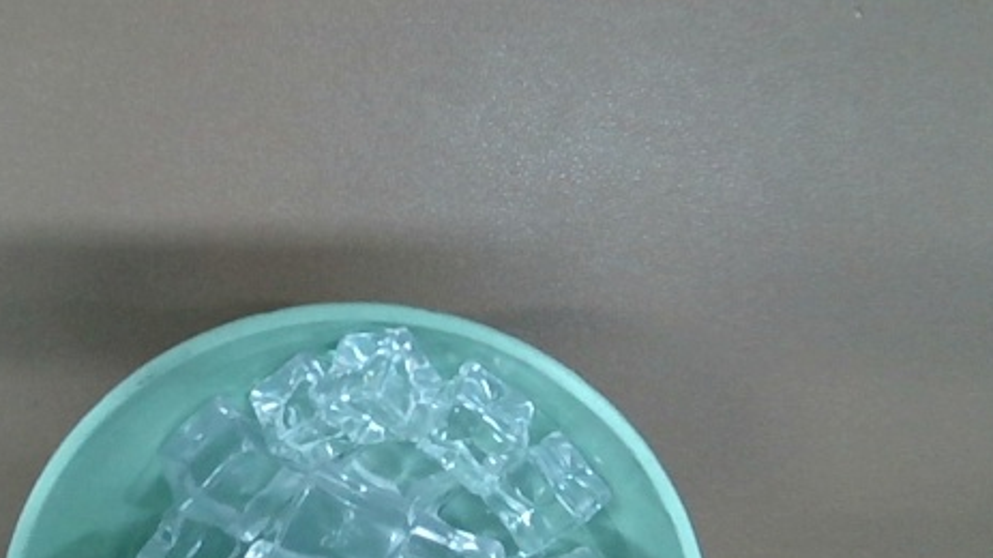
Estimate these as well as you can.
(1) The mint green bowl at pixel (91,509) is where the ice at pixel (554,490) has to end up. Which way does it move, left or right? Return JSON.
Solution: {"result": "left"}
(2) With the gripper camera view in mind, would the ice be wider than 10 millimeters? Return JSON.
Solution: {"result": true}
